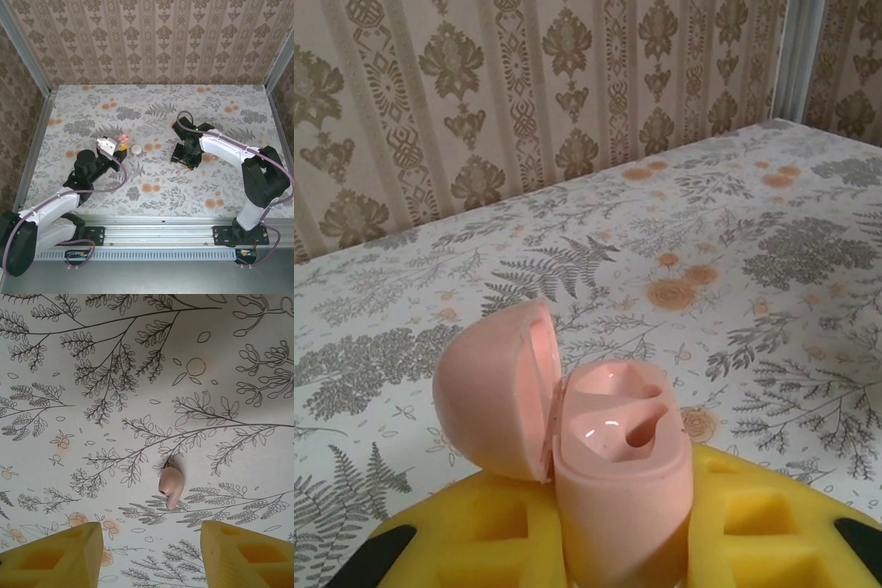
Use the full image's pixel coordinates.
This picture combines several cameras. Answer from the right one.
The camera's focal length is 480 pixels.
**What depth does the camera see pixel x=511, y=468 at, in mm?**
69

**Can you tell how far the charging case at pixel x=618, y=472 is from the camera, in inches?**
2.4

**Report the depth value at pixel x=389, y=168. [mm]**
516

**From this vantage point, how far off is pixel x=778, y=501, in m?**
0.067

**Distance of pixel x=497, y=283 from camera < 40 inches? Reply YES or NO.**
YES.

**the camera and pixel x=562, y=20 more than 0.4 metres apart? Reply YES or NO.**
YES.

